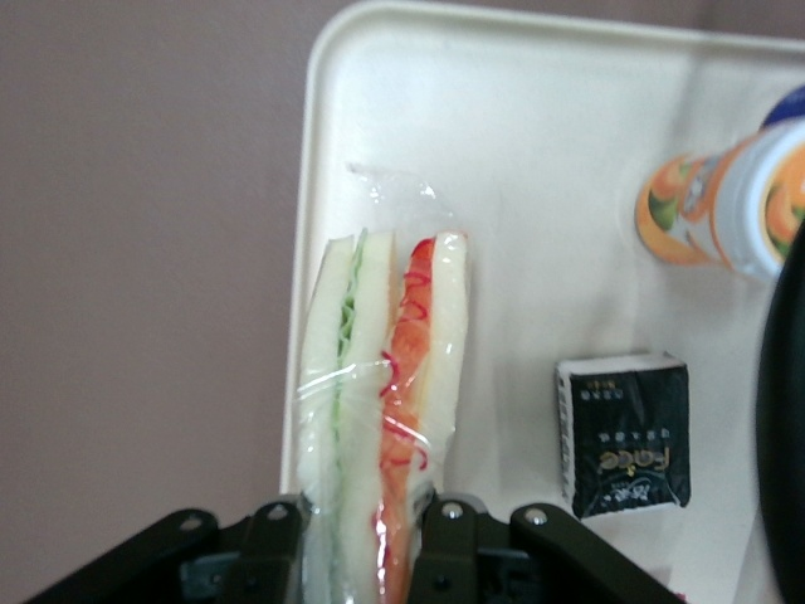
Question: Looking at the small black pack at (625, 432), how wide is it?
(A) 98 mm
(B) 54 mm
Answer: B

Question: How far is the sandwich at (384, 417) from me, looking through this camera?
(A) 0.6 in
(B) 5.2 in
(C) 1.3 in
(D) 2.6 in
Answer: B

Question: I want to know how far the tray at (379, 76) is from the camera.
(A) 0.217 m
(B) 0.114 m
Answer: A

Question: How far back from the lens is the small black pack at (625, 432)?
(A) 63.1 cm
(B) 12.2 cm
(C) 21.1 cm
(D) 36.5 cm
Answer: C

